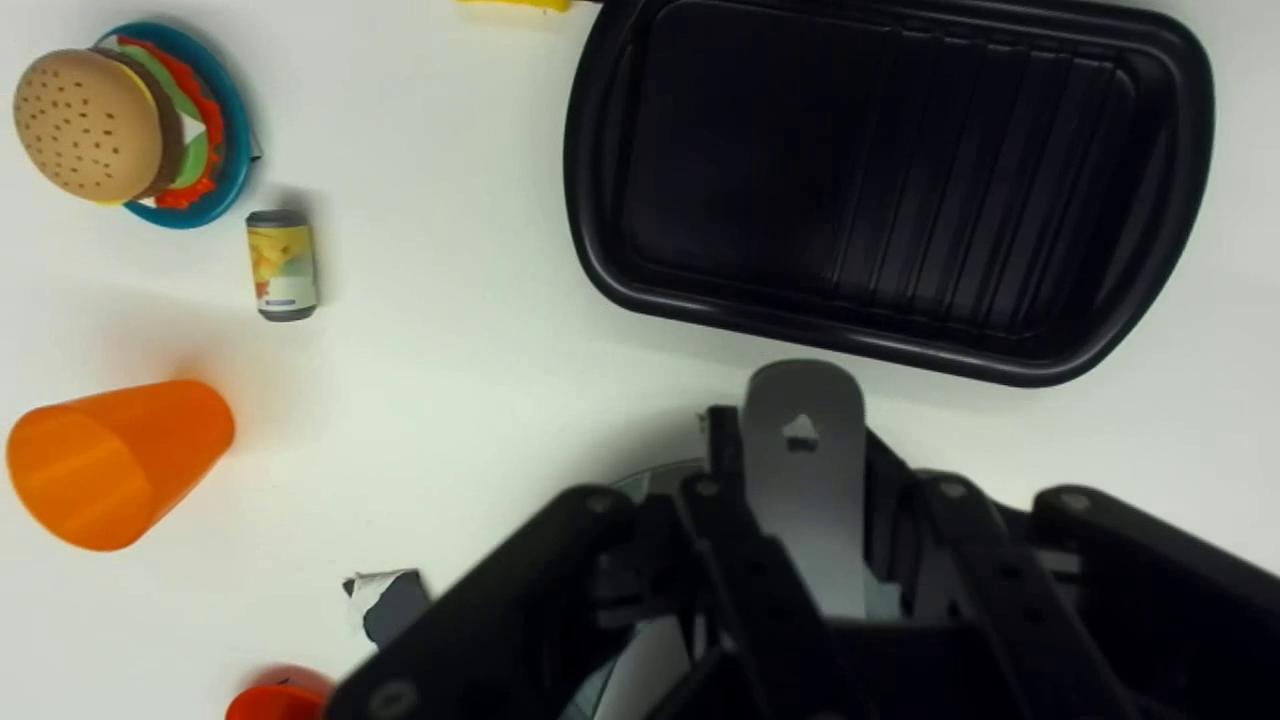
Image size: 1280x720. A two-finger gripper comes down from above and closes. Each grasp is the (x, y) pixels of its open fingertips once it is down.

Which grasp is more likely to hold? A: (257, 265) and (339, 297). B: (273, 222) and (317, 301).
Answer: A

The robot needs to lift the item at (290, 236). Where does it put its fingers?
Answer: [[237, 253], [354, 268]]

